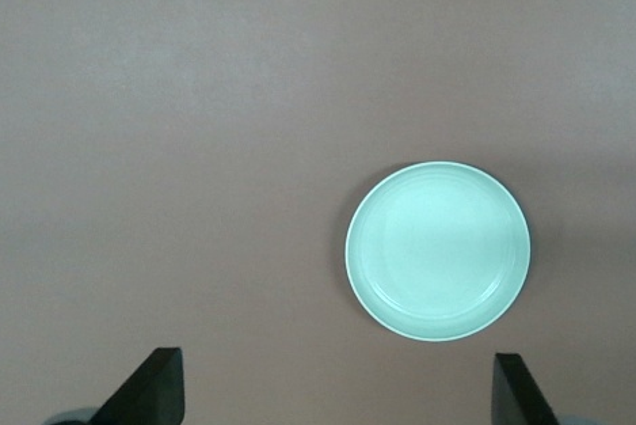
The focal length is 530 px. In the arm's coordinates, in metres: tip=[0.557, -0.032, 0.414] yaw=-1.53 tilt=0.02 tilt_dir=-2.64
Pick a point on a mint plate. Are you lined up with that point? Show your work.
Mint plate: pixel (437, 250)
Where the gripper would land: (360, 194)
Error right in the picture ≈ 0.084 m
Error up in the picture ≈ -0.063 m
Picture right, in the arm's axes = (cos(yaw), sin(yaw)) = (cos(-1.53), sin(-1.53)) = (0.041, -0.999)
Picture up, in the arm's axes = (-sin(yaw), cos(yaw)) = (0.999, 0.041)
Move = error right · picture right + error up · picture up = 0.084 · (0.041, -0.999) + (-0.063) · (0.999, 0.041) = (-0.059, -0.086) m
Goal = tip + move = (0.557, -0.032) + (-0.059, -0.086) = (0.498, -0.118) m
Length of the move = √((-0.059)² + (-0.086)²) = 0.104 m
Lined up (within 0.02 m)? 0.104 ≥ 0.02, so no
